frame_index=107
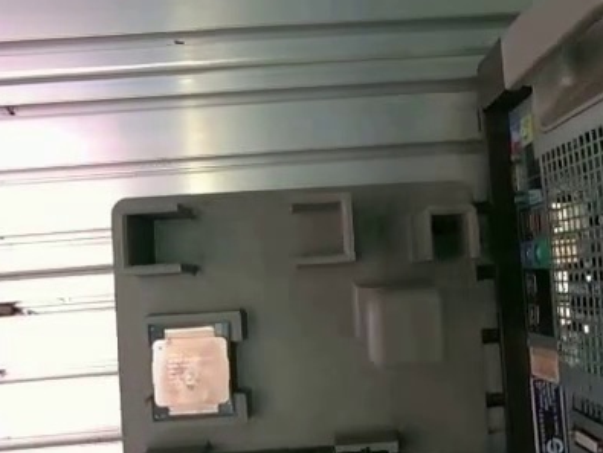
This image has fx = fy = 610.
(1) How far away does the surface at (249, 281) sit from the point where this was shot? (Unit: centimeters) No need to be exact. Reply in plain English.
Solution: Approximately 36 centimeters.
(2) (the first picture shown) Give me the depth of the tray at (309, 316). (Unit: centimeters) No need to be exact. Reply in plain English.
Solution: Looks like 36 centimeters.
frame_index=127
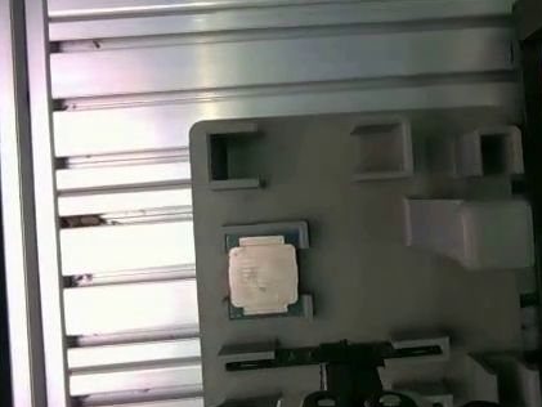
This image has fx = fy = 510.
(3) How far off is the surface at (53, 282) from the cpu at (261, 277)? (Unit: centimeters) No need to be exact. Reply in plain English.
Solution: I'd say 14 centimeters.
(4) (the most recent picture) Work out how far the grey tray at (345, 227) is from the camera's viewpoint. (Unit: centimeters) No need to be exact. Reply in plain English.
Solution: Approximately 34 centimeters.
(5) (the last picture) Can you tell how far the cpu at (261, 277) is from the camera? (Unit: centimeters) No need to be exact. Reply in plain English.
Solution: Approximately 33 centimeters.
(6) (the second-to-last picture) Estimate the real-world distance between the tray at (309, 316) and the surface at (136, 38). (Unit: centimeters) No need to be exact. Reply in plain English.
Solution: About 20 centimeters, straight-line.
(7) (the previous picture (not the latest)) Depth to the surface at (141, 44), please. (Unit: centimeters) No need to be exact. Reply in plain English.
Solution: 38 centimeters from the camera.
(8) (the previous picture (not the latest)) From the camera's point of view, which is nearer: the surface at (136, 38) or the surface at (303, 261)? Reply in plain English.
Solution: The surface at (303, 261) is closer.
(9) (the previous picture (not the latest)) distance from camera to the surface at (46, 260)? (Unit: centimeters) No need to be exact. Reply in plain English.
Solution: About 37 centimeters.
